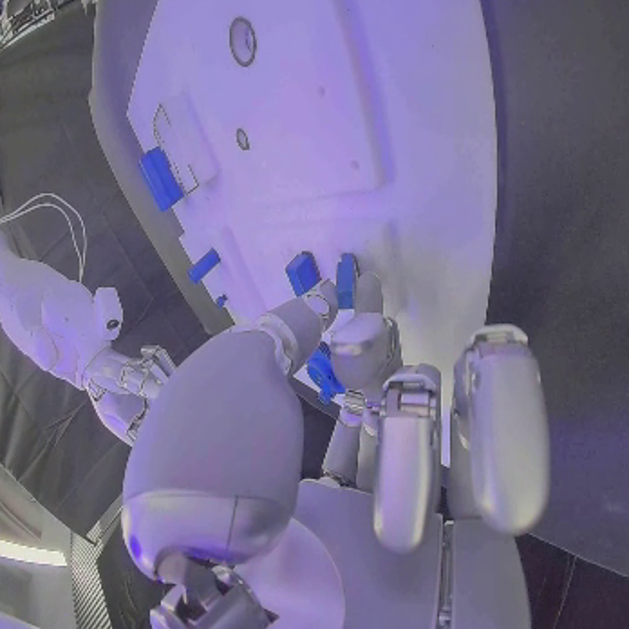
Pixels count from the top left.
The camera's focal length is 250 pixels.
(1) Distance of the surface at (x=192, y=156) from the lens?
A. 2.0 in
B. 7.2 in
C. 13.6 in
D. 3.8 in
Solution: B.
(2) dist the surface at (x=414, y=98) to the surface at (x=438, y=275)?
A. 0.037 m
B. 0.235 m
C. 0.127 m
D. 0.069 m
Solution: D.
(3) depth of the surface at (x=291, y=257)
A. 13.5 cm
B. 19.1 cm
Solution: B.
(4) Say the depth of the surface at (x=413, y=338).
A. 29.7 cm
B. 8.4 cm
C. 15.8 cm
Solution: C.
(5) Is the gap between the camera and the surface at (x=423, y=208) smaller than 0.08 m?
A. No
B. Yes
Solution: A.
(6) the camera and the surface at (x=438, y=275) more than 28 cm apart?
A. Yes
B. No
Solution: B.
